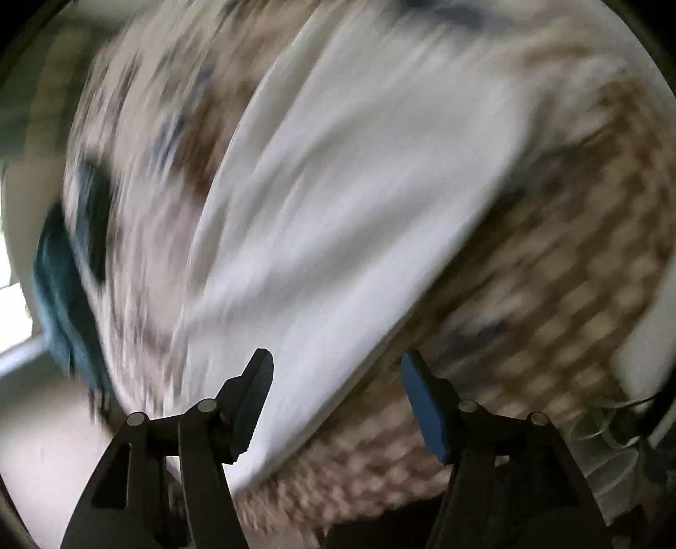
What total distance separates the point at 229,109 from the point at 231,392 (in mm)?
264

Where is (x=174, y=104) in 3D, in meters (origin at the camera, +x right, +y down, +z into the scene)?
(-0.221, -0.245, 0.233)

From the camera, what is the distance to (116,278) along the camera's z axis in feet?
1.195

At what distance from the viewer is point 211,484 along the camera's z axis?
4.5 centimetres

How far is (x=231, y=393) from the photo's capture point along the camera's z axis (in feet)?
0.278

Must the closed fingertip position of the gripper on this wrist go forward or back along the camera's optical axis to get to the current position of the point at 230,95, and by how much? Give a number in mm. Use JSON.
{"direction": "forward", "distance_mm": 73}

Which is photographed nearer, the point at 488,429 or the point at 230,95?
the point at 488,429

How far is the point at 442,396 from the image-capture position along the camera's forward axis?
8.2cm

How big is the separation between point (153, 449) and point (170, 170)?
0.316m

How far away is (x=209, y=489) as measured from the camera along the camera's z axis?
0.043 m

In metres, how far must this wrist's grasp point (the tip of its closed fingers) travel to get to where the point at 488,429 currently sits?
0.081

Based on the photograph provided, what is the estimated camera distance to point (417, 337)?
17.2 centimetres

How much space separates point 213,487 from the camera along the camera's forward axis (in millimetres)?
44

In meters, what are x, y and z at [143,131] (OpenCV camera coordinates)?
(-0.307, -0.244, 0.267)

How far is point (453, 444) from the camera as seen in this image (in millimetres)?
62

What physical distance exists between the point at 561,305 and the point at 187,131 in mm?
395

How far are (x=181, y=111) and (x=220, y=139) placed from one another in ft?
0.360

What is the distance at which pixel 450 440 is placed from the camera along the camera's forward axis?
6.4 centimetres

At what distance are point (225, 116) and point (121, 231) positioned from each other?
0.973ft

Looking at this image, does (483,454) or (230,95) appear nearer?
(483,454)

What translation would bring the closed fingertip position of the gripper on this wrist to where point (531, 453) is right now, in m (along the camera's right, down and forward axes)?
(0.057, 0.014, -0.080)

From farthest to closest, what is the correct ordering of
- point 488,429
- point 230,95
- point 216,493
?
point 230,95
point 488,429
point 216,493

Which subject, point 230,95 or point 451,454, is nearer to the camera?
point 451,454

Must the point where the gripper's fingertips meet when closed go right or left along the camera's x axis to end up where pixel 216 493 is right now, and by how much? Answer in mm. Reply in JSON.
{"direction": "left", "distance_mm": 31}

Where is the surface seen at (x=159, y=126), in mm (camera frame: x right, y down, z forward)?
(-254, -227, 251)

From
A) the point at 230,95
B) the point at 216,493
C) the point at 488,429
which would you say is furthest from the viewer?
the point at 230,95

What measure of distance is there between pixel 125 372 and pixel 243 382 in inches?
27.17
